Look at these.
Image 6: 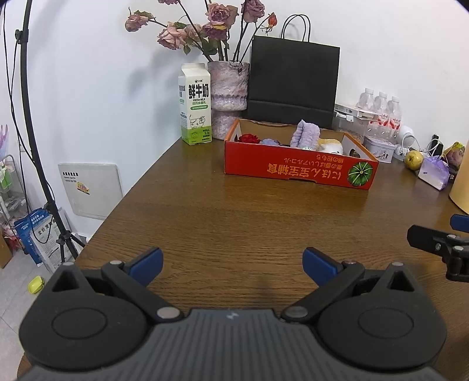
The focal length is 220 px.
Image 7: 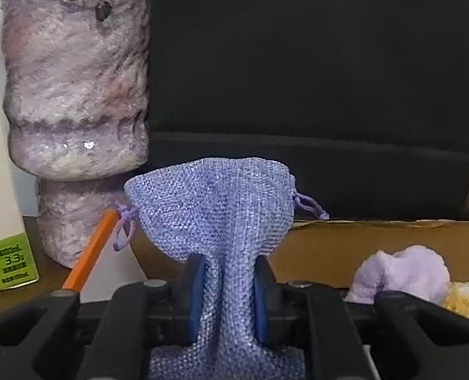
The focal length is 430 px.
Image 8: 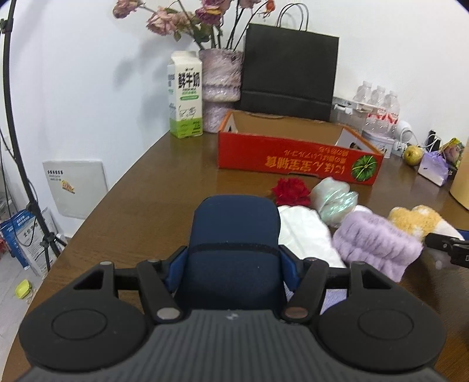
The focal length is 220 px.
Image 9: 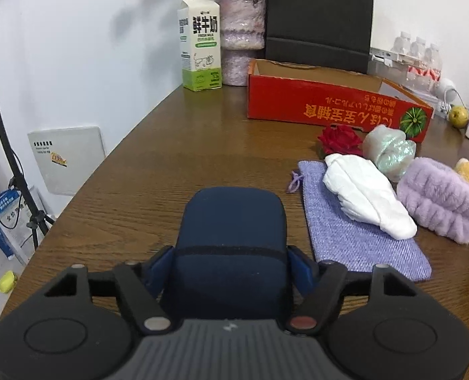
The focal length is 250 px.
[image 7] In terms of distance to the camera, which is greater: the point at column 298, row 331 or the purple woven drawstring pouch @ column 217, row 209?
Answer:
the purple woven drawstring pouch @ column 217, row 209
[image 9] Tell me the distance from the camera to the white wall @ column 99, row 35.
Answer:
approximately 22.9 inches
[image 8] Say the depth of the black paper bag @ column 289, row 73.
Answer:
approximately 20.0 inches
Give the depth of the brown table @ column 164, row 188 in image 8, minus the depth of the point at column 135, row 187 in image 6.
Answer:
-2.3 inches
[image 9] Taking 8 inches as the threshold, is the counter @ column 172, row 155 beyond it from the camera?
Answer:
yes
